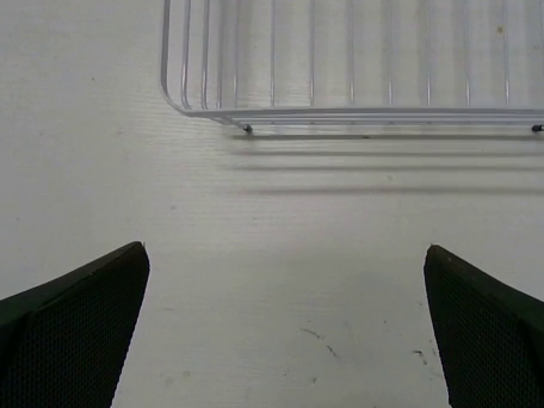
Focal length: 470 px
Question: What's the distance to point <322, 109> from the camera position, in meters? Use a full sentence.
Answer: In this image, the depth of point <322, 109> is roughly 0.367 meters.

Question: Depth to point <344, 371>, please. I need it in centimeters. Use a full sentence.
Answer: The camera is separated from point <344, 371> by 36.2 centimeters.

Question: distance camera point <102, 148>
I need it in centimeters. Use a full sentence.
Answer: Measured from the camera, point <102, 148> is 39.6 centimeters away.

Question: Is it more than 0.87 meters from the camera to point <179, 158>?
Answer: No.

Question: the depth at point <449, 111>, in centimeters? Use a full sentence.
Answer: In this image, the depth of point <449, 111> is roughly 36.8 centimeters.

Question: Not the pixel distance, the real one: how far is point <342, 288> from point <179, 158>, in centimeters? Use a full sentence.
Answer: As the crow flies, point <342, 288> to point <179, 158> is 16.9 centimeters.

